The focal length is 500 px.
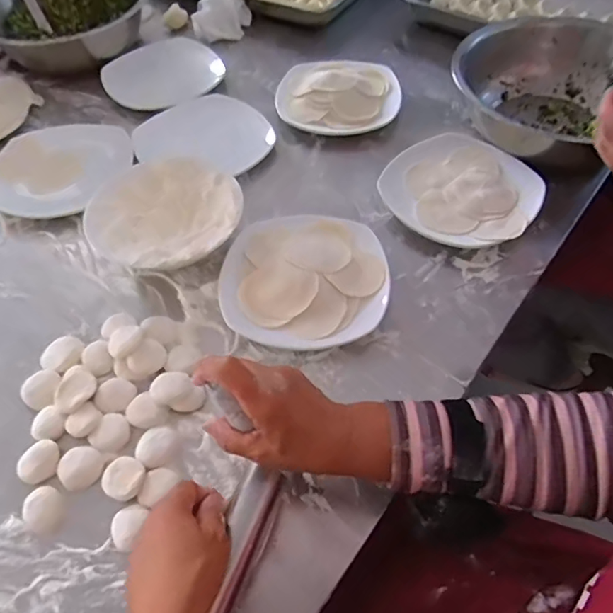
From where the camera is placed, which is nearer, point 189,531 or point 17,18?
point 189,531

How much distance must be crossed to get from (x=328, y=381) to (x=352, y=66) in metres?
0.551

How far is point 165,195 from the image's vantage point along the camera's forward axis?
1.974 ft

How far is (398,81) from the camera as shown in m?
0.779

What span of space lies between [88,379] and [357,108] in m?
0.524

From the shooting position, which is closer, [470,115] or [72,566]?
[72,566]

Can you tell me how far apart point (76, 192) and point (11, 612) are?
0.461 meters

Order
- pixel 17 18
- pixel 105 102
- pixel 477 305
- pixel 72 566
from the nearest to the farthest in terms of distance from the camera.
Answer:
1. pixel 72 566
2. pixel 477 305
3. pixel 105 102
4. pixel 17 18

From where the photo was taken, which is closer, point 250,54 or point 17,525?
point 17,525

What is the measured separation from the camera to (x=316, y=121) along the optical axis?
2.371 ft

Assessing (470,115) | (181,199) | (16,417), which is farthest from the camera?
(470,115)

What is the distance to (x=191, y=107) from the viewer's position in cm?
76.9

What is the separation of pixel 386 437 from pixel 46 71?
81.7 centimetres

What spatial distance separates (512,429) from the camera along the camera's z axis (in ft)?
1.186

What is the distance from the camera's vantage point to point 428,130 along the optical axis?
77.7 cm

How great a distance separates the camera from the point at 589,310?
65.6cm

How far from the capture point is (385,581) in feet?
1.499

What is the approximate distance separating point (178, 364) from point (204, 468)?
0.360 ft

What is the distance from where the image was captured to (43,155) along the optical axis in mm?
656

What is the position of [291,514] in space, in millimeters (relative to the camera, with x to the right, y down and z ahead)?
(-12, 176, 422)

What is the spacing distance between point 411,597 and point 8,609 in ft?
1.063

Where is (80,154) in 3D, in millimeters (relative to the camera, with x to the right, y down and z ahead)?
(-294, -197, 647)

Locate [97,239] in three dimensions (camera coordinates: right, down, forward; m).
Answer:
(-0.226, -0.072, 0.538)
